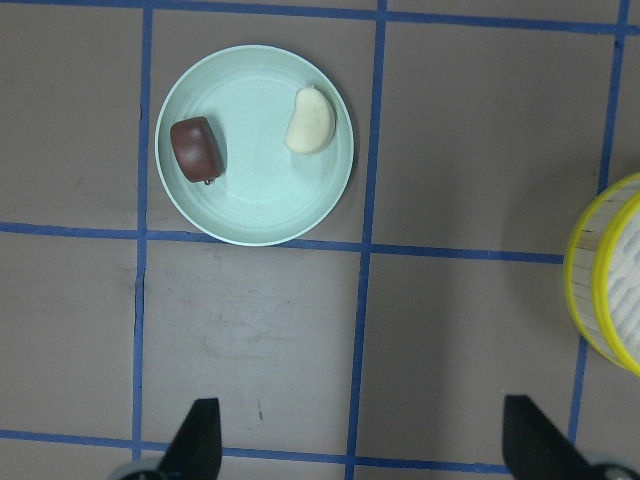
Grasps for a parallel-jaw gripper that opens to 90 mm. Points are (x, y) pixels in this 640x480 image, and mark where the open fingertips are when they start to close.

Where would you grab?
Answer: [[201, 112], [226, 182]]

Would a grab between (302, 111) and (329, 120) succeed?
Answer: No

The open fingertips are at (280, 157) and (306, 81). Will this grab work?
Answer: Yes

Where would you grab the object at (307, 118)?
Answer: [[283, 117], [343, 135]]

